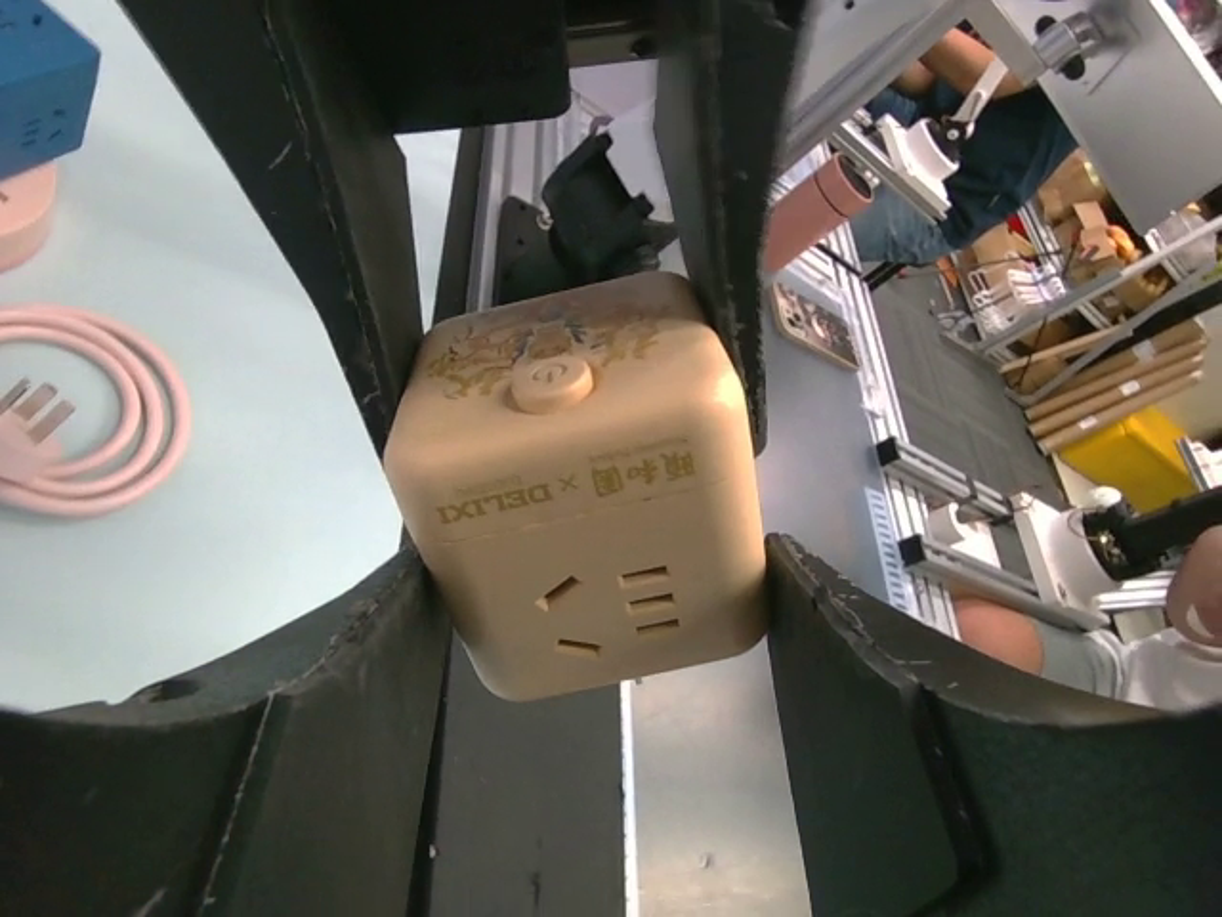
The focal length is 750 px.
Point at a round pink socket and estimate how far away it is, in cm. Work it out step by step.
Pixel: (35, 195)
Endpoints: (28, 170), (28, 258)
Apparent size = 258 - 170 = 88 px
Physical size ≈ 4.1 cm
Depth = focal length · physical size / apparent size = 750 · 4.1 / 88 = 34.9 cm
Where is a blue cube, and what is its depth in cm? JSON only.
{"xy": [48, 62], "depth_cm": 31.9}
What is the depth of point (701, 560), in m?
0.126
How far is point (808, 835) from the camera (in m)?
0.114
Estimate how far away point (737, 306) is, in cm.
13.0
